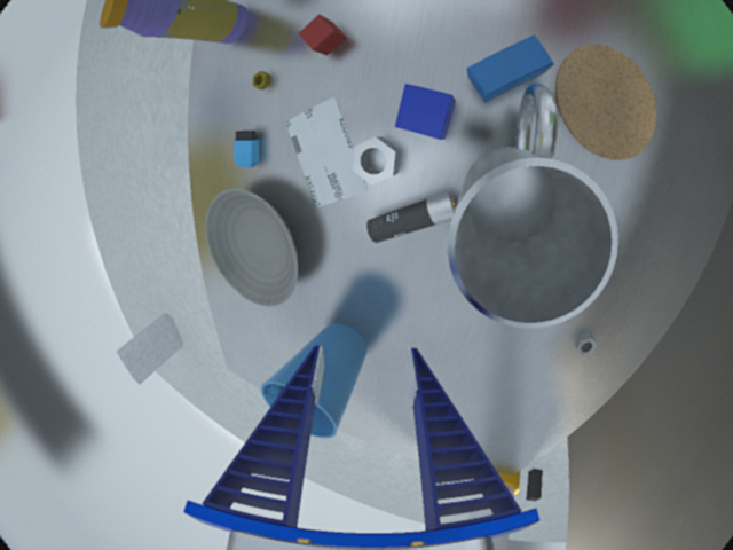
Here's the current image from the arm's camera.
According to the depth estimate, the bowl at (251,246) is 30 cm from the camera.
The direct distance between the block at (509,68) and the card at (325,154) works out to 16 cm.
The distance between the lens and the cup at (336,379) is 24 cm.
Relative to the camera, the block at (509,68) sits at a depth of 12 cm.
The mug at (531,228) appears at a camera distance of 18 cm.
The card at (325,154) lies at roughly 22 cm from the camera.
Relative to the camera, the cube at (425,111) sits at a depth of 15 cm.
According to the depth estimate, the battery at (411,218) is 20 cm from the camera.
